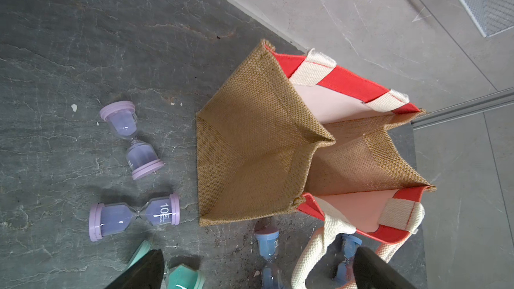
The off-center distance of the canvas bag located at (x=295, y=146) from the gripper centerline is 4 cm right.
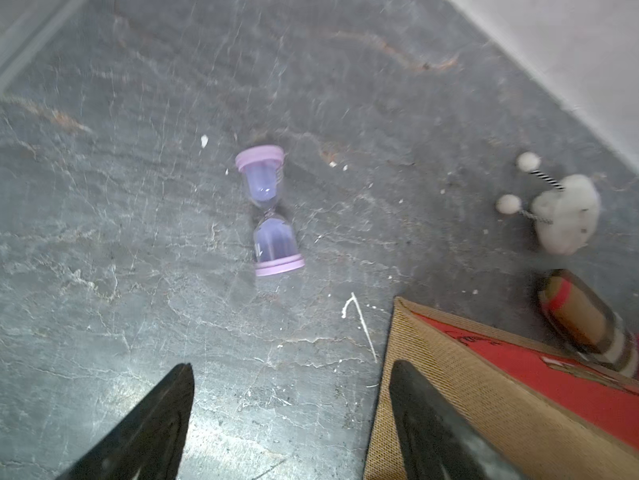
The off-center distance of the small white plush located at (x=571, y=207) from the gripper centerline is 32 cm right.
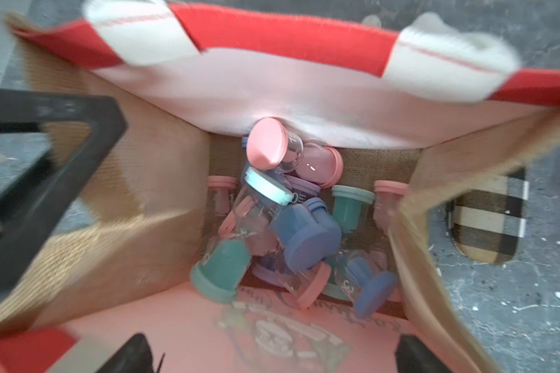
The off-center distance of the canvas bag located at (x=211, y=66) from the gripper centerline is 4 cm left.
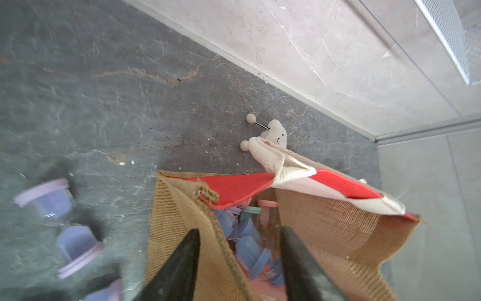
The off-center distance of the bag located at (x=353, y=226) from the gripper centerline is 13 cm right.
